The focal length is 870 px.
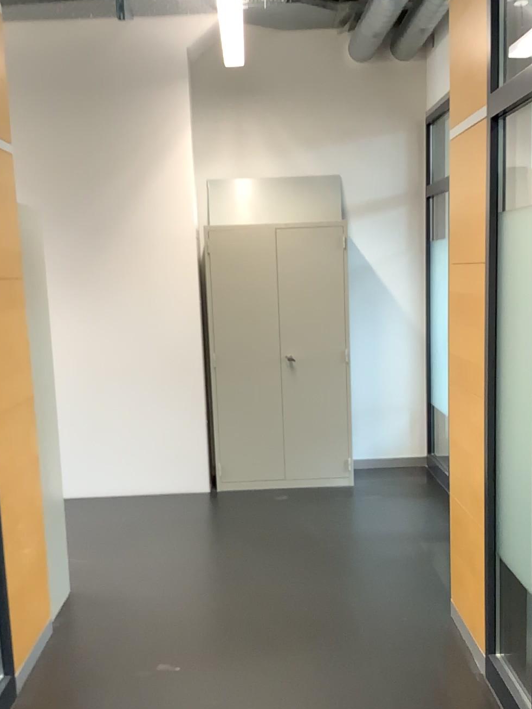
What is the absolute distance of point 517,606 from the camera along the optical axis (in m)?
2.95

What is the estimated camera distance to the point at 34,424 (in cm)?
384

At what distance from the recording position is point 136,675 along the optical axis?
3.37 metres

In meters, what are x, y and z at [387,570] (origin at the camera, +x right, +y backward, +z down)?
(0.64, -4.50, 1.14)

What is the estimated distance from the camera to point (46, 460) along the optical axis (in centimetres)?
400

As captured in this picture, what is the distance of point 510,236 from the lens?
3.01 metres

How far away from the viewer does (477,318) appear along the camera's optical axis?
3204 millimetres

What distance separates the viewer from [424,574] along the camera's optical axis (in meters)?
4.41

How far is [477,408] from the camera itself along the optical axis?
328 cm

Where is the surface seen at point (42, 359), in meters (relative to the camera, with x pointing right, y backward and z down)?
(-1.03, -4.04, 0.02)

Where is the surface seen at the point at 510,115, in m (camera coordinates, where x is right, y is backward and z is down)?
(0.83, -3.00, -0.81)

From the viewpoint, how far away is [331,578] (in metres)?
4.41
